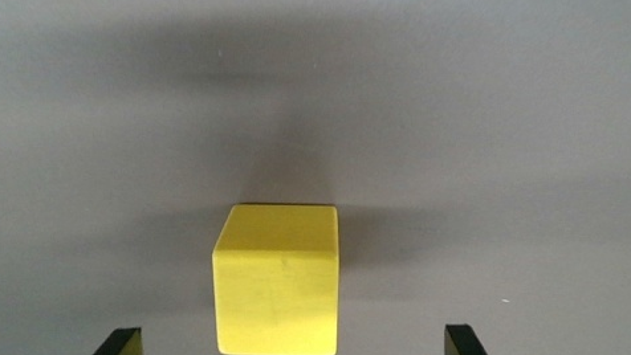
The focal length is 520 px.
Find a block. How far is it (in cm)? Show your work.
Position in the image: (276, 278)
Edge pixels: (212, 280), (338, 280)
Size in the image = 338 - 212 = 126 px
Real size ≈ 5.0 cm
Depth = focal length · real size / size in the image = 520 · 5.0 / 126 = 20.6 cm
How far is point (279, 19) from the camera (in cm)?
22.1
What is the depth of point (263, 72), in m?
0.23
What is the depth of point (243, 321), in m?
0.21
